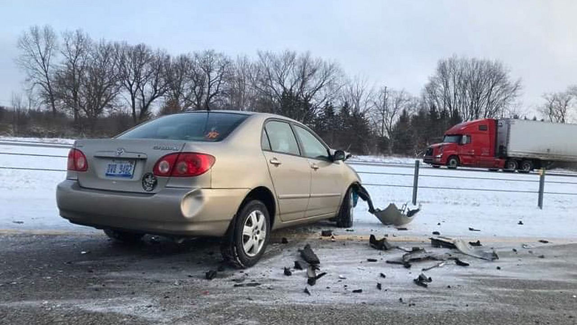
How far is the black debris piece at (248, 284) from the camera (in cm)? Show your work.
Edges: (233, 285), (260, 284)
True size ≈ 23.8 cm
Apparent size = √((260 − 233)² + (285 − 284)²) = 27 px
Focal length ≈ 460 px
Distance = focal length × true size / apparent size = 460 × 23.8 / 27 = 405.5 cm
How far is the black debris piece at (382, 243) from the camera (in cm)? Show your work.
Edges: (368, 240), (392, 247)
True size ≈ 31.0 cm
Apparent size = √((392 − 368)² + (247 − 240)²) = 25 px
Distance = focal length × true size / apparent size = 460 × 31.0 / 25 = 570.4 cm
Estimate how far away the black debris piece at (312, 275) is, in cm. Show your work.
Edges: (311, 265), (312, 285)
True size ≈ 19.1 cm
Apparent size = √((312 − 311)² + (285 − 265)²) = 20 px
Distance = focal length × true size / apparent size = 460 × 19.1 / 20 = 439.3 cm
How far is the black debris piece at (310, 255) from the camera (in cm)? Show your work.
Edges: (305, 244), (318, 264)
True size ≈ 25.8 cm
Apparent size = √((318 − 305)² + (264 − 244)²) = 24 px
Distance = focal length × true size / apparent size = 460 × 25.8 / 24 = 494.5 cm
